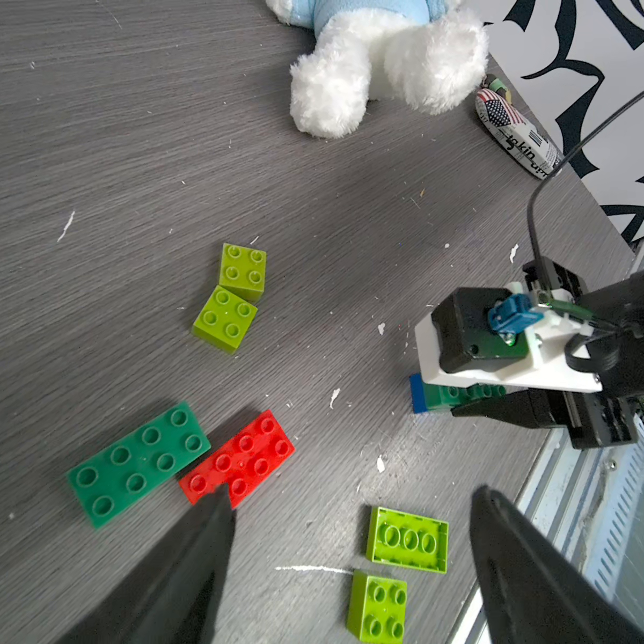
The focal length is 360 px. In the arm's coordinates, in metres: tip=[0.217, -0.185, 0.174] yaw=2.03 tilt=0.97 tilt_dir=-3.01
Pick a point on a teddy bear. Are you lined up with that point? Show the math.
Teddy bear: at (405, 50)
Going straight down, the gripper lands at: (242, 498)
Error right in the picture ≈ 0.088 m
Error up in the picture ≈ 0.335 m
Picture right, in the arm's axes = (cos(yaw), sin(yaw)) = (cos(2.03), sin(2.03)) = (-0.443, 0.896)
Picture up, in the arm's axes = (-sin(yaw), cos(yaw)) = (-0.896, -0.443)
Move = error right · picture right + error up · picture up = 0.088 · (-0.443, 0.896) + 0.335 · (-0.896, -0.443) = (-0.339, -0.070) m
Goal = tip + move = (0.217, -0.185) + (-0.339, -0.070) = (-0.122, -0.255) m
Distance to move = √((-0.339)² + (-0.070)²) = 0.346 m
Lined up (within 0.02 m)? 0.346 ≥ 0.02, so no
